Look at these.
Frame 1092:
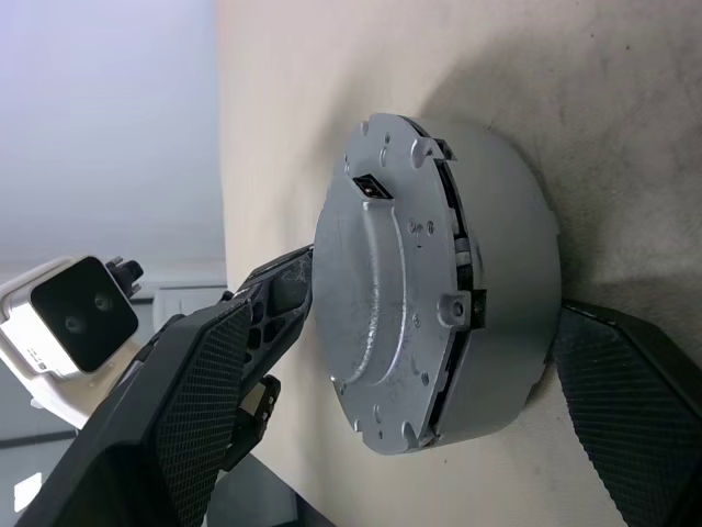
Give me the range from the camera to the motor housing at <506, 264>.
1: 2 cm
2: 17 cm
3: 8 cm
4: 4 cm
3: 8 cm
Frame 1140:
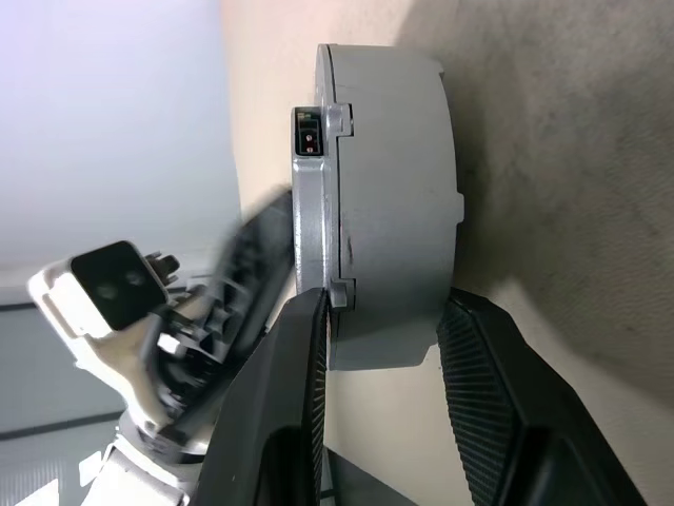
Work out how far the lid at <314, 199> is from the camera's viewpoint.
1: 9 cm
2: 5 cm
1: 9 cm
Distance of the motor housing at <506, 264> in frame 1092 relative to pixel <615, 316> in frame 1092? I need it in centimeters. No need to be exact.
2 cm.
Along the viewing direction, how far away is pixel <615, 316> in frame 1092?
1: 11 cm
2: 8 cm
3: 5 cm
2: 8 cm
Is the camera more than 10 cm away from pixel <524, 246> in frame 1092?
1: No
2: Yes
1: No
